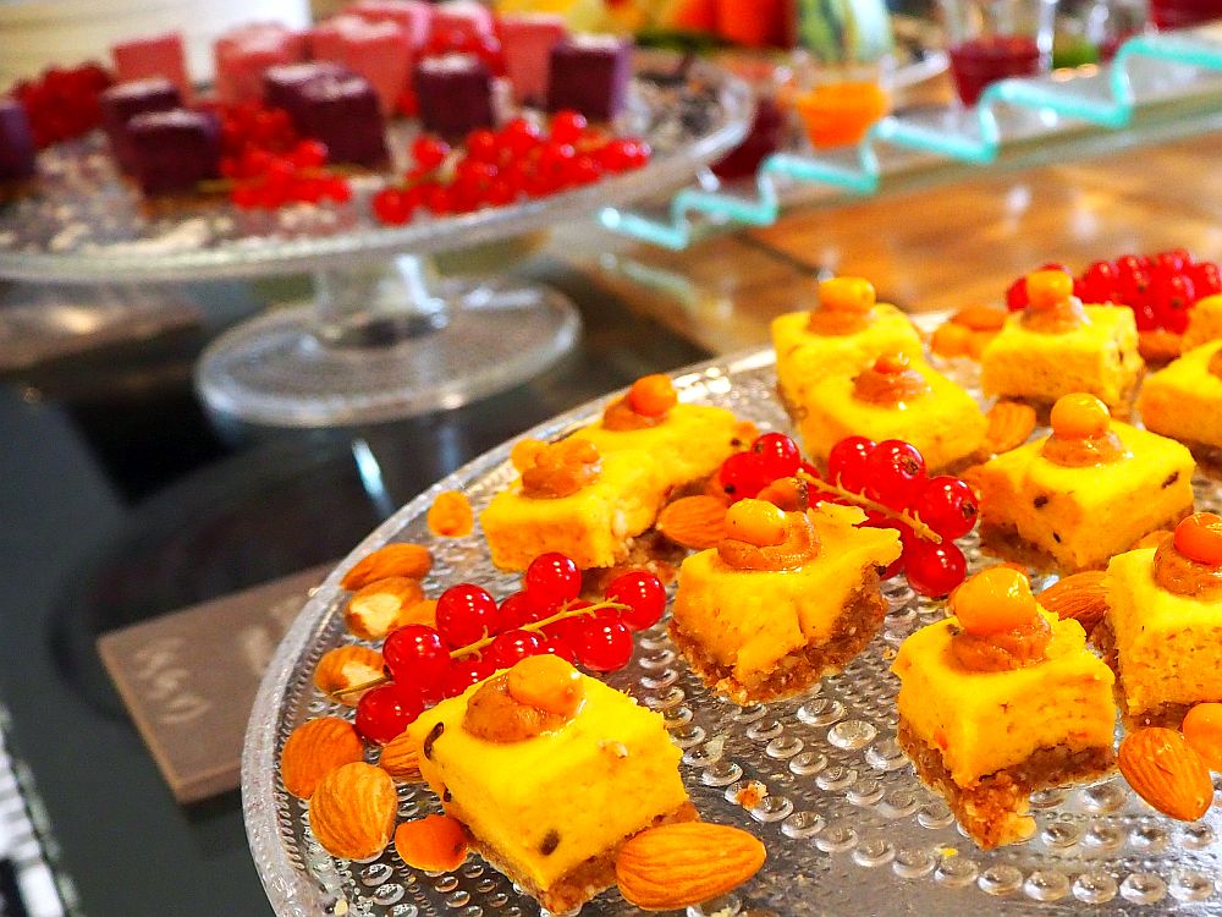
- measured distance the dark purple cake cube at (175,149) to the glass pedestal stand at (386,346): 8.8 centimetres
- the dark purple cake cube at (175,149) aperture needed: 2.5 centimetres
- nearer item, the yellow cake square at (783,610) vs the pink cake cube at (368,53): the yellow cake square
